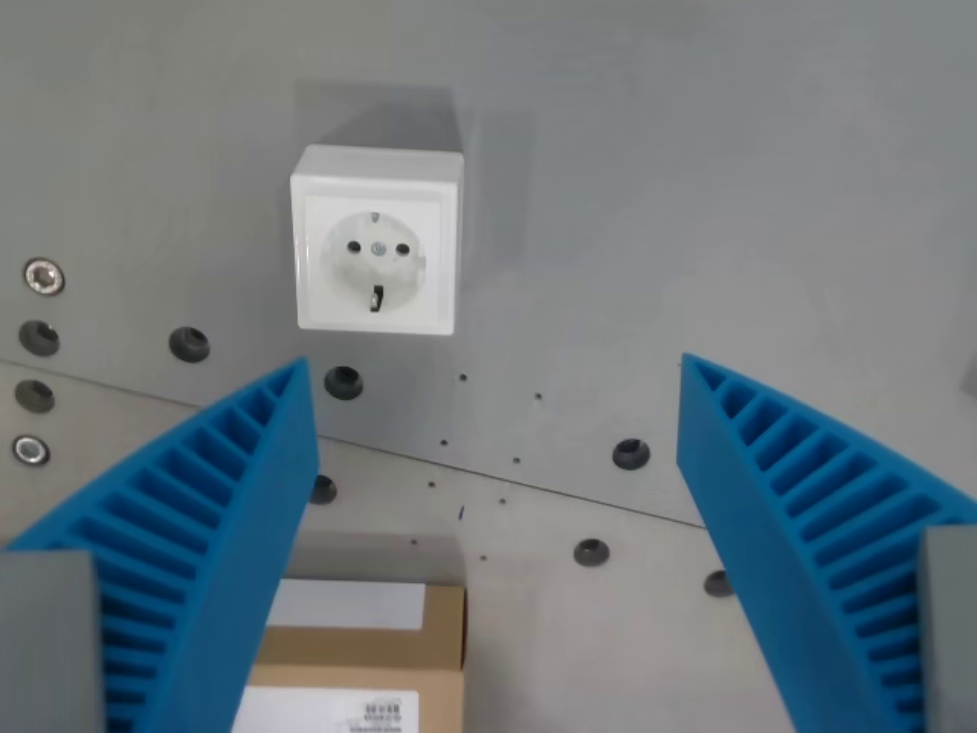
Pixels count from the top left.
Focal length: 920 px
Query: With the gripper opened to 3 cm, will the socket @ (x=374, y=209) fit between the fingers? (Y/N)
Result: N
